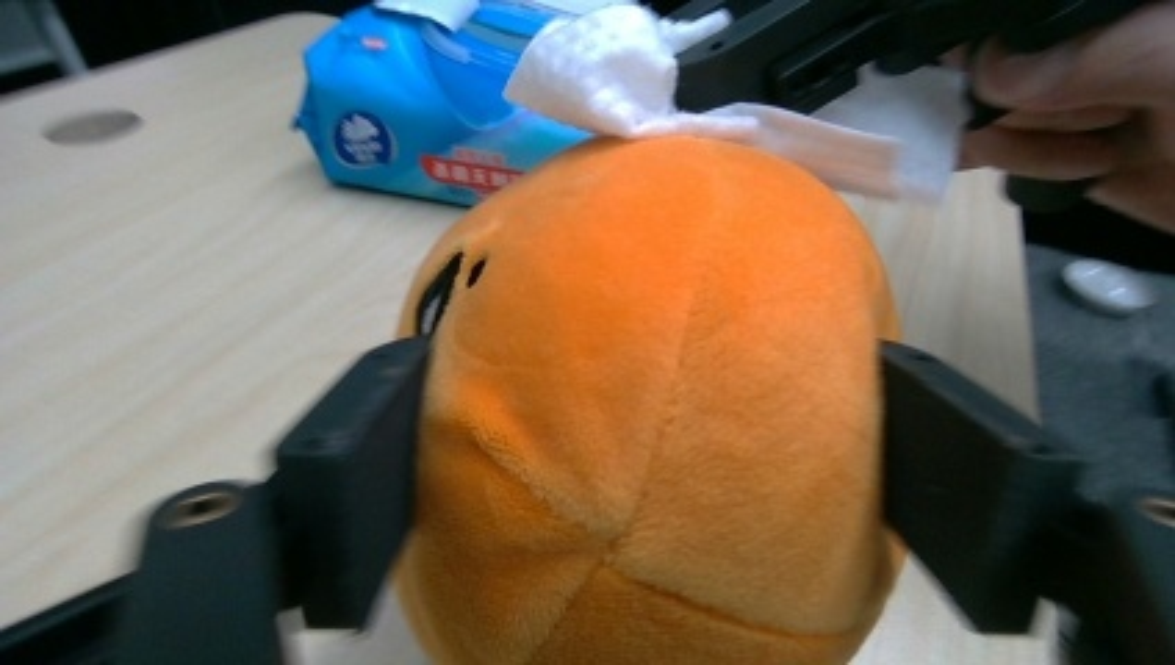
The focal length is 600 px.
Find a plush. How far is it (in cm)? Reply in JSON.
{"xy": [649, 303], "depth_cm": 7.4}
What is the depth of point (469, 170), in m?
0.286
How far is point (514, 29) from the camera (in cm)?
31.0
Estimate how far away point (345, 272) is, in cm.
26.8
